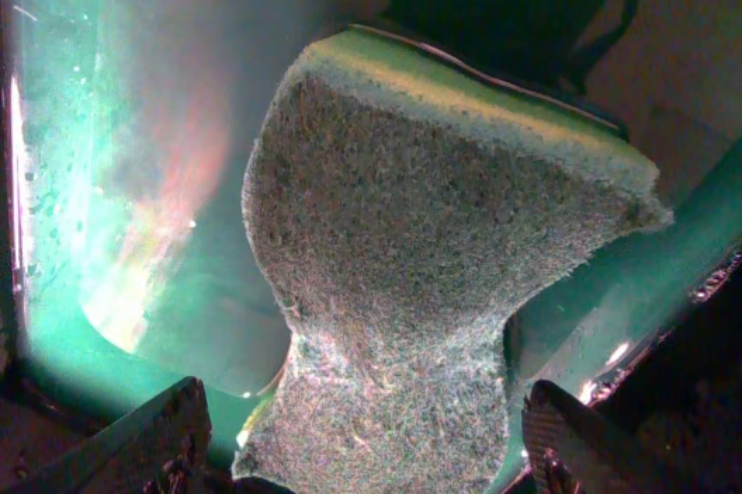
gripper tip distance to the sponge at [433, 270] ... 35 mm
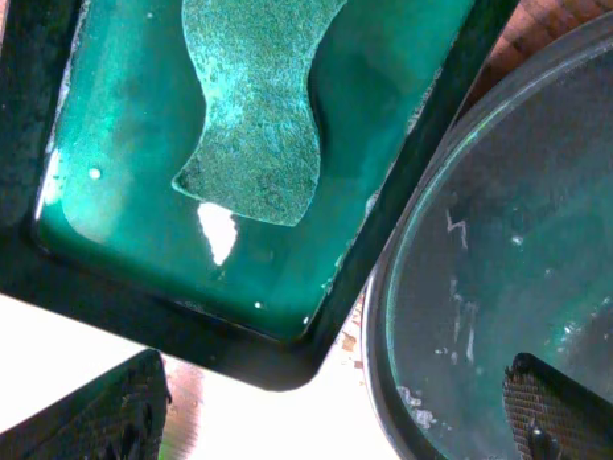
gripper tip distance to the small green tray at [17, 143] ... 201 mm
